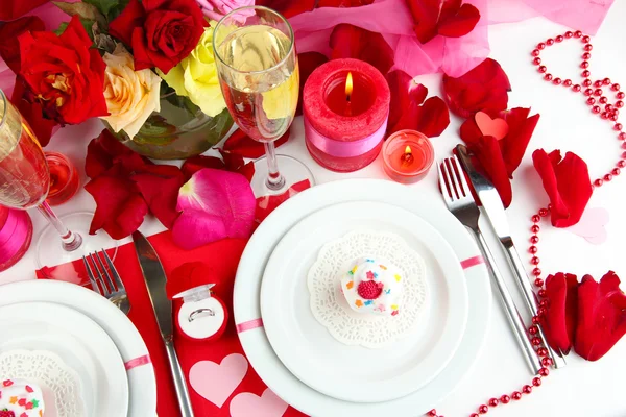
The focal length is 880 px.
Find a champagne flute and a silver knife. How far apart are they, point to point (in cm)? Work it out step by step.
Champagne flute: pixel (261, 88), depth ≈ 70.2 cm
Silver knife: pixel (504, 239), depth ≈ 81.5 cm
Offset across the image ≈ 25.1 cm
Depth offset = 81.5 - 70.2 = 11.3 cm
Straight-line distance = √(offset across the image² + depth offset²) = √(25.1² + 11.3²) = 27.5 cm
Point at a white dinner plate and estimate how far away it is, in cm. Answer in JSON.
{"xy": [351, 360], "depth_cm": 75.3}
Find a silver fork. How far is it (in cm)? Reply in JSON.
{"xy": [471, 219], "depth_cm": 82.1}
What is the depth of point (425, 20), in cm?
86.9
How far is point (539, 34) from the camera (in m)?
0.923
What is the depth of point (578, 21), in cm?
90.0
